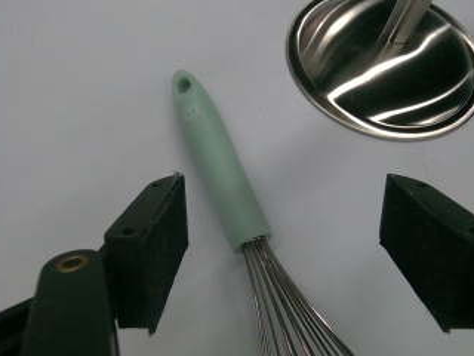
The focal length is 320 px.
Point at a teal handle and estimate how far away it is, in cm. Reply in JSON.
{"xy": [242, 217], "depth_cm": 15.7}
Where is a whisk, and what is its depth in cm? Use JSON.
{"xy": [296, 333], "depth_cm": 15.5}
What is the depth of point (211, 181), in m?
0.172
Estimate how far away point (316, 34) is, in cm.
23.8
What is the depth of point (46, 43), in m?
0.233
